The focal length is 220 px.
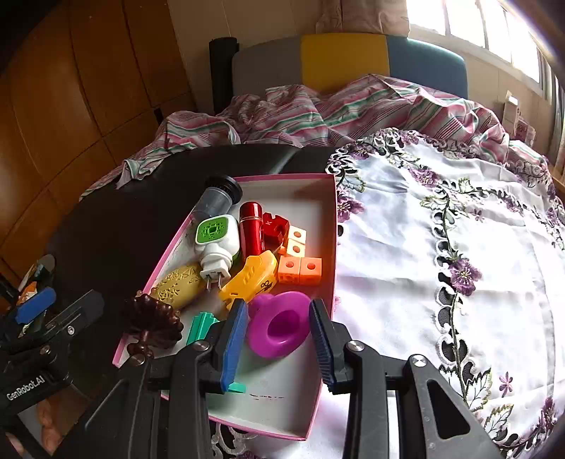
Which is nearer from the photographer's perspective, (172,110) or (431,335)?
(431,335)

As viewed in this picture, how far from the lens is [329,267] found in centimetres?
20.8

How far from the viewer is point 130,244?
326mm

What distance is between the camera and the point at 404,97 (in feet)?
1.524

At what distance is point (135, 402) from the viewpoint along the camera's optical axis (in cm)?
4.4

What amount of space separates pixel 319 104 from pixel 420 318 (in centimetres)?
73.3

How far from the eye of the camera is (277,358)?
165 millimetres

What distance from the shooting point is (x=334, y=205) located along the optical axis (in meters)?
0.244

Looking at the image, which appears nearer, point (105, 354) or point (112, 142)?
point (105, 354)

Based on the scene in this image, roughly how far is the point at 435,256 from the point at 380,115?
49.1 cm

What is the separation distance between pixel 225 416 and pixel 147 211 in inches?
15.71

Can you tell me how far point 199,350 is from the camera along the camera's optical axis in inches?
2.90

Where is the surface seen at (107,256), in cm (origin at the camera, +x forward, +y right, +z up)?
(31.8, -32.2, -1.8)

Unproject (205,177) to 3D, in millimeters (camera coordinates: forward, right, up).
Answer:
(428, -153, 148)

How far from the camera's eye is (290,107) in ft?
1.946

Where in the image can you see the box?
(328, 247)

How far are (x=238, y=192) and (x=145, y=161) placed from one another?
47.2cm
